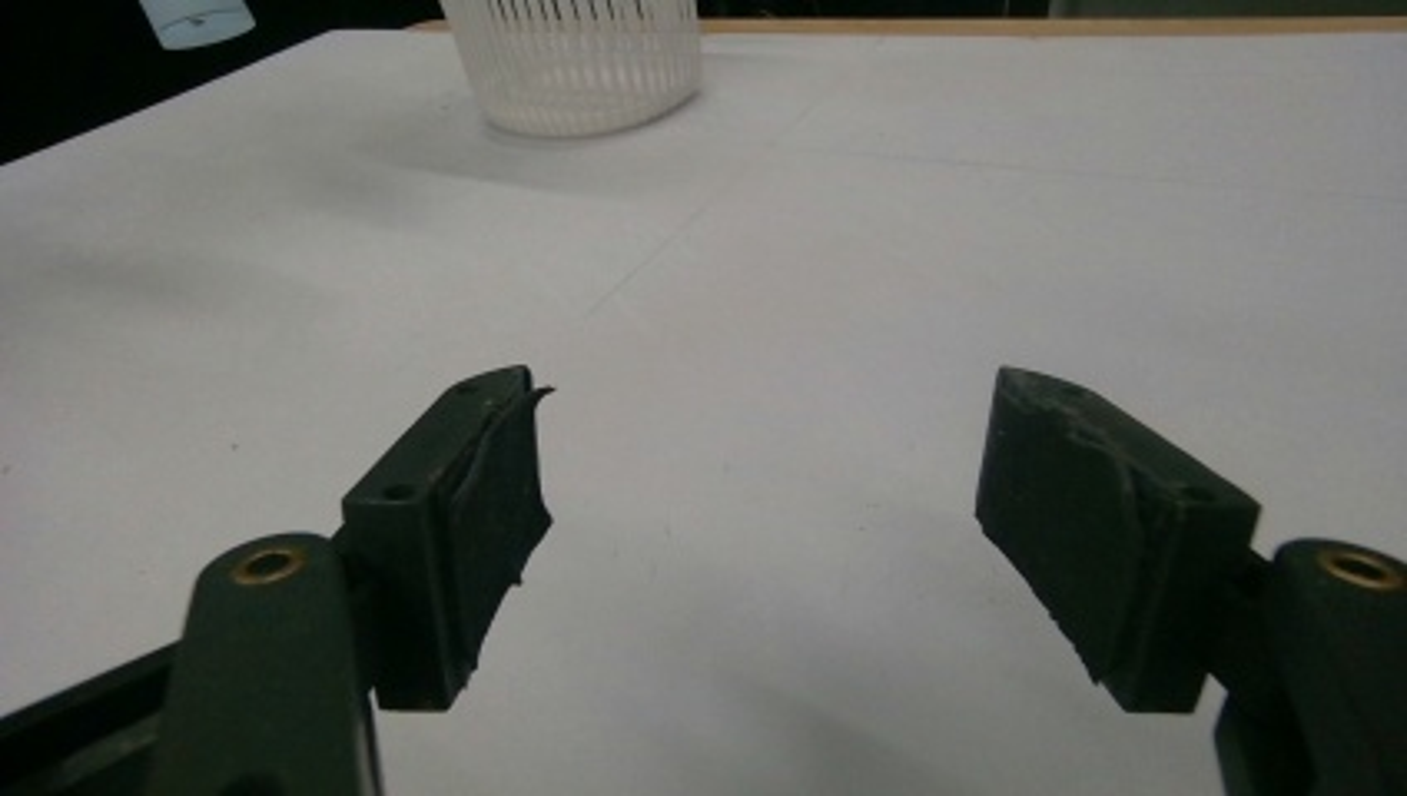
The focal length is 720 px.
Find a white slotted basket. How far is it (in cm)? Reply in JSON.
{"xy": [579, 64], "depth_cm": 32.7}
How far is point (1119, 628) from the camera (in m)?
0.08
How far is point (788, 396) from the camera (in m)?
0.20
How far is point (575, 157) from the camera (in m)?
0.34
